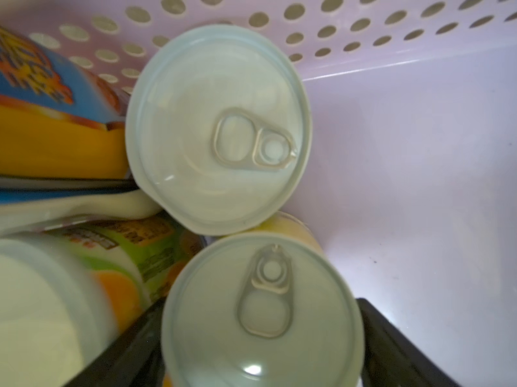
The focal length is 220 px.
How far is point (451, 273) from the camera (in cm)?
12.7
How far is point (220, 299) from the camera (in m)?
0.08
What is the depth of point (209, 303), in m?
0.08
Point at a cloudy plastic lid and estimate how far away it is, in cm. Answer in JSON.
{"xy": [218, 133], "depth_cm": 8.4}
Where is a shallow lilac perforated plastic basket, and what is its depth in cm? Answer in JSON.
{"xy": [427, 199], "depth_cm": 12.7}
